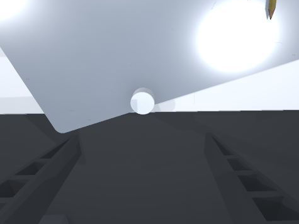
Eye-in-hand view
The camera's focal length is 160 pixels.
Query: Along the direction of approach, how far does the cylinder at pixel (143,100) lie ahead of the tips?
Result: approximately 10.0 centimeters
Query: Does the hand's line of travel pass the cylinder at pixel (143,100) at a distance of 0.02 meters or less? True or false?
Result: true
